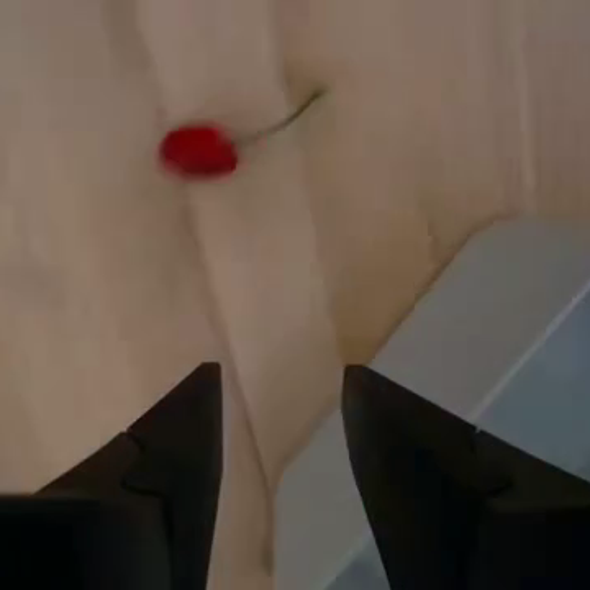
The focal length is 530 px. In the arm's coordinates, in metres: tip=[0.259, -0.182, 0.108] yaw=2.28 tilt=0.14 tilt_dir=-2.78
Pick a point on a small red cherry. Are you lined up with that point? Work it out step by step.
Small red cherry: at (200, 149)
Where the gripper would land: (246, 282)
Offset right in the image ~ -0.018 m
Offset up in the image ~ 0.054 m
Image right, in the arm's axes = (cos(yaw), sin(yaw)) = (cos(2.28), sin(2.28)) = (-0.651, 0.759)
Image up, in the arm's axes = (-sin(yaw), cos(yaw)) = (-0.759, -0.651)
Move = offset right * image right + offset up * image up = -0.018 * (-0.651, 0.759) + 0.054 * (-0.759, -0.651) = (-0.029, -0.049) m
New position = tip + move = (0.259, -0.182) + (-0.029, -0.049) = (0.230, -0.231) m
Distance to move = sqrt((-0.029)**2 + (-0.049)**2) = 0.057 m
Lined up (within 0.02 m)? 0.057 >= 0.02, so no
